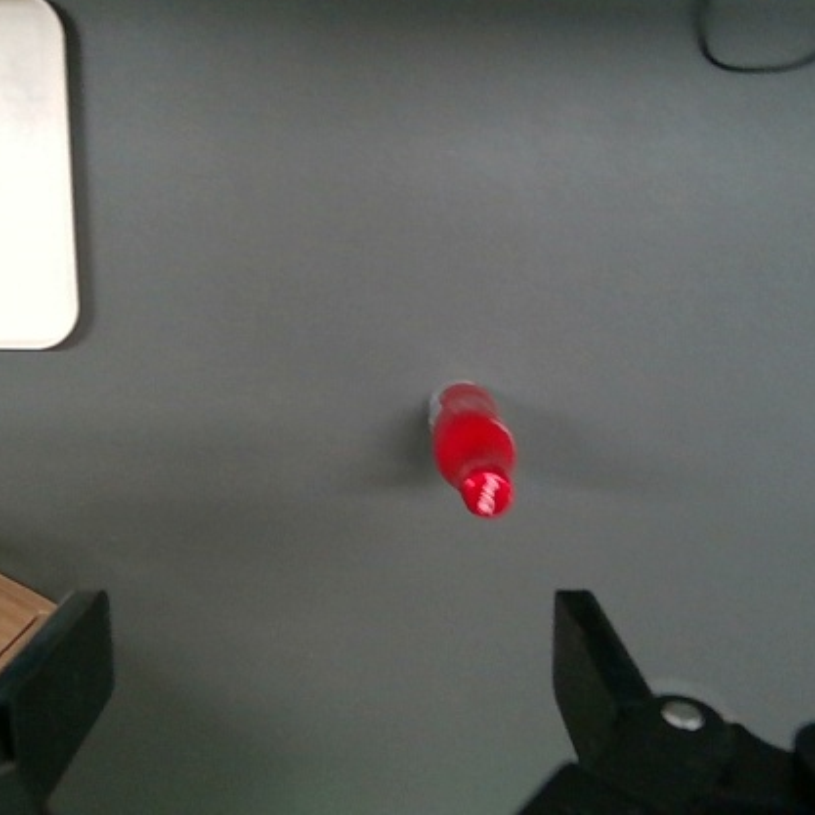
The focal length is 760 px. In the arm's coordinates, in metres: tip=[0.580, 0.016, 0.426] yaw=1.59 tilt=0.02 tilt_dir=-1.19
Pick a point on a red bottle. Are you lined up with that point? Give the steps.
Red bottle: pixel (471, 442)
Spot straight below the gripper: (375, 337)
Offset right in the image: about 0.061 m
Offset up in the image: about -0.048 m
Image right, in the arm's axes = (cos(yaw), sin(yaw)) = (cos(1.59), sin(1.59)) = (-0.019, 1.000)
Image up, in the arm's axes = (-sin(yaw), cos(yaw)) = (-1.000, -0.019)
Move = offset right * image right + offset up * image up = 0.061 * (-0.019, 1.000) + (-0.048) * (-1.000, -0.019) = (0.047, 0.062) m
Goal = tip + move = (0.580, 0.016) + (0.047, 0.062) = (0.627, 0.078) m
Length of the move = sqrt(0.047^2 + 0.062^2) = 0.078 m
Lined up (within 0.02 m)? 0.078 >= 0.02, so no
